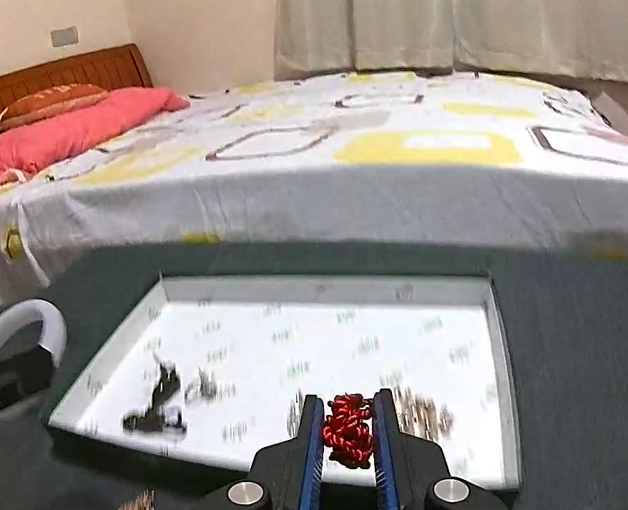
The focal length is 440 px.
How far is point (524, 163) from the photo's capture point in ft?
1.622

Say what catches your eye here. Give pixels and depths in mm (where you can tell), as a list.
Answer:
- bangle [20,325]
- red knot [347,427]: 115 mm
- box [492,322]

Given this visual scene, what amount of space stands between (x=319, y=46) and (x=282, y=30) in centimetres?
19.7

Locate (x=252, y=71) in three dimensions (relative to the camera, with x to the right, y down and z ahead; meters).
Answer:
(-0.308, -0.898, 2.006)

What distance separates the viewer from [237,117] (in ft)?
3.777

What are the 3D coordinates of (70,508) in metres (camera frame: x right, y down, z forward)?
(-0.172, 0.166, 0.230)

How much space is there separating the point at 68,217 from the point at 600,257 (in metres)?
0.878

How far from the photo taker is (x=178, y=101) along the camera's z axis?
166.0 centimetres

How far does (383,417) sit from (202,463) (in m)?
0.165

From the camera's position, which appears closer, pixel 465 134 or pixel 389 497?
pixel 389 497

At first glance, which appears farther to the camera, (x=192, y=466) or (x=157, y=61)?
(x=157, y=61)

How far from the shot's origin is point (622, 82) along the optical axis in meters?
1.435

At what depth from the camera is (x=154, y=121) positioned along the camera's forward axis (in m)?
1.469

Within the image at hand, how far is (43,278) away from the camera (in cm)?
81.7

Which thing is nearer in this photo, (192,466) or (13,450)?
(192,466)

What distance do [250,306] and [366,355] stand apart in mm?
135

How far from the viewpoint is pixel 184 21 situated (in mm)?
1977

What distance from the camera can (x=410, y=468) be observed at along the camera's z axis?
0.078 meters
